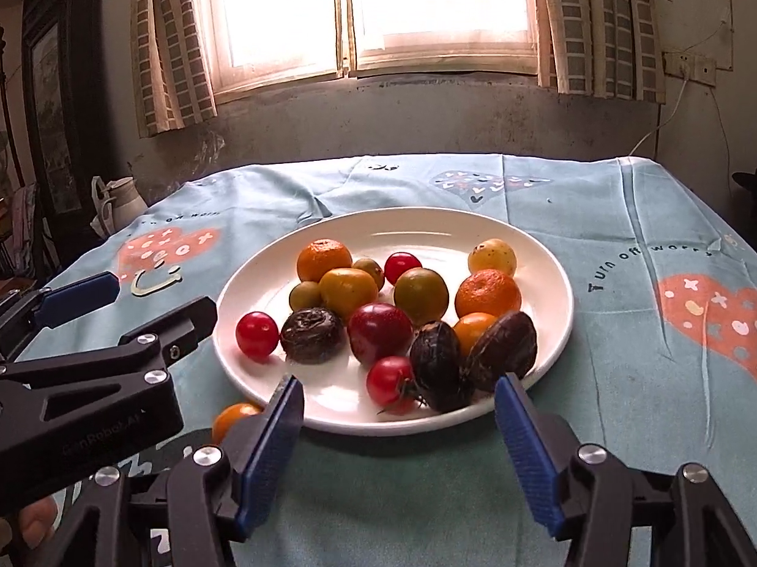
Question: I need the width of the wrinkled brown fruit at x=510, y=345. Reply in plain English.
Answer: The wrinkled brown fruit at x=510, y=345 measures 4.0cm across.

Question: The red tomato at x=258, y=334 and the wrinkled brown fruit at x=510, y=345: which is further from the camera? Reply in plain English.
Answer: Out of the red tomato at x=258, y=334 and the wrinkled brown fruit at x=510, y=345, the one further from the camera is the red tomato.

Question: Which is further into the scene, the orange fruit at x=486, y=290 or the white plate at x=442, y=238? Reply in plain English.
Answer: Out of the orange fruit at x=486, y=290 and the white plate at x=442, y=238, the one further from the camera is the white plate.

